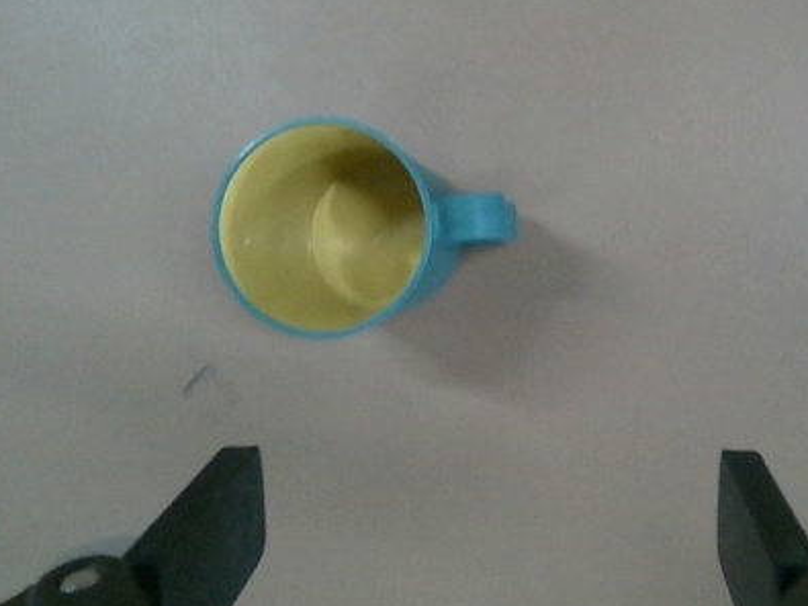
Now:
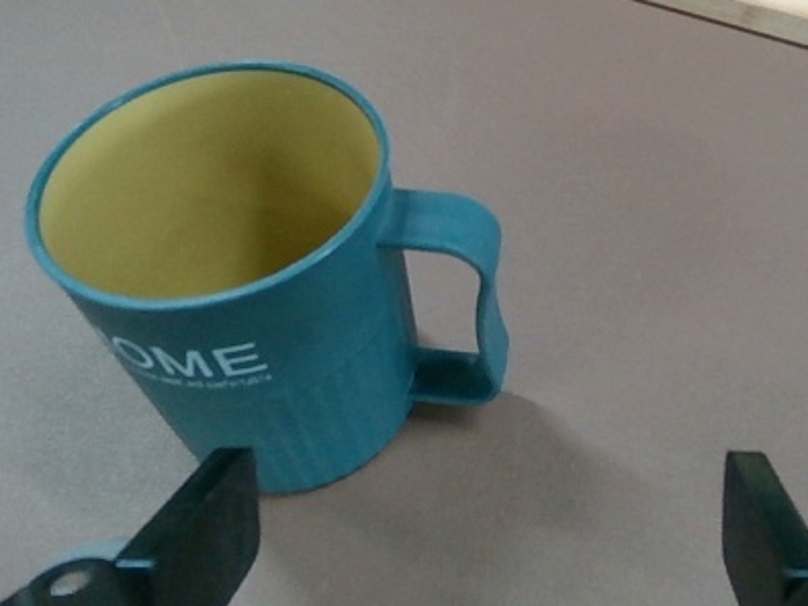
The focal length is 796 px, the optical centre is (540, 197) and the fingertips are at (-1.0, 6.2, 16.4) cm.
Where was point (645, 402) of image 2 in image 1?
[614, 206]
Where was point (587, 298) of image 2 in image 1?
[561, 129]
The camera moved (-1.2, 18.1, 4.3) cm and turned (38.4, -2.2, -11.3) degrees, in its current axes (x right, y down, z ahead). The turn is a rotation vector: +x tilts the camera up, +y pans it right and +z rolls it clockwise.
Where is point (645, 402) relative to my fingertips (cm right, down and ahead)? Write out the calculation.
Same point in image 1: (614, 206)
Lens distortion: small
Without the rotation = (614, 206) rotated by (-38.4, 2.2, 11.3) degrees = (603, 866)
Disparity in y = 866 − 402 = 464 px
Pixels from centre = 866 − 197 = 669 px
Depth = (focal length × move down − pixels from centre × move ahead) ÷ disparity = (796 × 18.1 − 669 × 4.3) ÷ 464 = (14407.6 − 2876.7) ÷ 464 = 11530.9 ÷ 464 = 24.9 cm
Right of the camera = (x − centre x) × depth ÷ focal length = (645 − 540) × 24.9 ÷ 796 = 3.3 cm
Down from the camera = (y − centre y) × depth ÷ focal length = (402 − 197) × 24.9 ÷ 796 = 6.4 cm
Offset = (right, down, depth) − fingertips = (3.3, 6.4, 24.9) − (-1.0, 6.2, 16.4) = (4.3, 0.2, 8.5) cm
Between the fingers? no
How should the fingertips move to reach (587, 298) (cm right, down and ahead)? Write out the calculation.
Same point in image 1: (561, 129)
Lens distortion: small
Without the rotation = (561, 129) rotated by (-38.4, 2.2, 11.3) degrees = (554, 731)
Disparity in y = 731 − 298 = 433 px
Pixels from centre = 731 − 197 = 534 px
Depth = (focal length × move down − pixels from centre × move ahead) ÷ disparity = (796 × 18.1 − 534 × 4.3) ÷ 433 = (14407.6 − 2296.2) ÷ 433 = 12111.4 ÷ 433 = 28.0 cm
Right of the camera = (x − centre x) × depth ÷ focal length = (587 − 540) × 28.0 ÷ 796 = 1.7 cm
Down from the camera = (y − centre y) × depth ÷ focal length = (298 − 197) × 28.0 ÷ 796 = 3.6 cm
Offset = (right, down, depth) − fingertips = (1.7, 3.6, 28.0) − (-1.0, 6.2, 16.4) = (2.7, -2.6, 11.6) cm
Between the fingers? no
